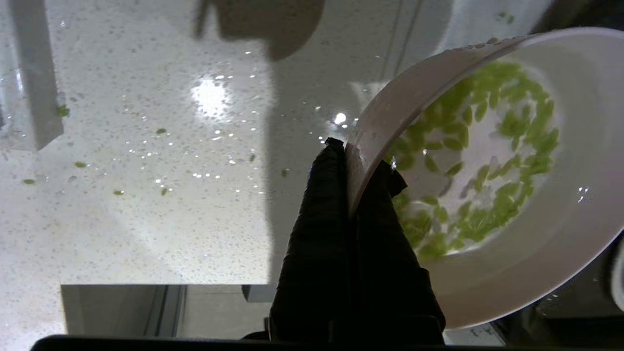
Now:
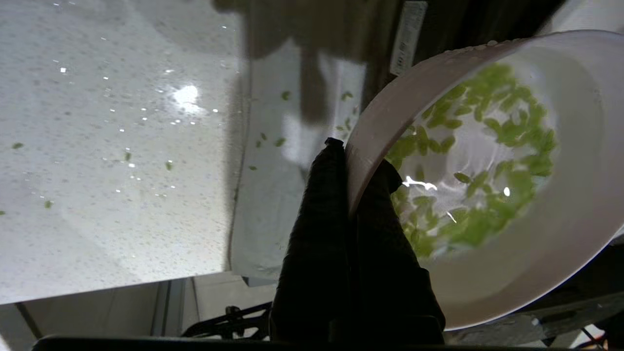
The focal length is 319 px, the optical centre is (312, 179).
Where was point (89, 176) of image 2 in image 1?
[213, 168]
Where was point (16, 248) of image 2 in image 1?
[121, 229]
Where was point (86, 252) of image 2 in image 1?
[180, 243]
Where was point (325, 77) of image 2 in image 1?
hidden
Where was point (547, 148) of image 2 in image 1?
moved
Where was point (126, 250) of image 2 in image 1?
[217, 247]
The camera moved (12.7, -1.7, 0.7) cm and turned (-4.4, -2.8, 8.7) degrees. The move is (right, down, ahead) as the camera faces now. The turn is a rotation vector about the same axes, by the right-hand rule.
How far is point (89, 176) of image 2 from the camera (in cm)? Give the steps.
In image 1: (213, 168)
Lens distortion: small
With the camera's turn undone = (213, 168) rotated by (4.4, 2.8, -8.7) degrees = (227, 158)
Parallax in x = 227 - 89 = 138 px
Pixels from centre = 227 - 312 = -85 px
Depth = (focal length * move right - pixels from centre * move ahead) / parallax = (319 * 12.7 - (-85) * 0.7) / 138 = (4051.3 - (-59.5)) / 138 = 4110.8 / 138 = 29.8 cm
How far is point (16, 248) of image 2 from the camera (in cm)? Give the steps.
In image 1: (121, 229)
Lens distortion: small
With the camera's turn undone = (121, 229) rotated by (4.4, 2.8, -8.7) degrees = (151, 229)
Parallax in x = 151 - 16 = 135 px
Pixels from centre = 151 - 312 = -161 px
Depth = (focal length * move right - pixels from centre * move ahead) / parallax = (319 * 12.7 - (-161) * 0.7) / 135 = (4051.3 - (-112.7)) / 135 = 4164 / 135 = 30.8 cm
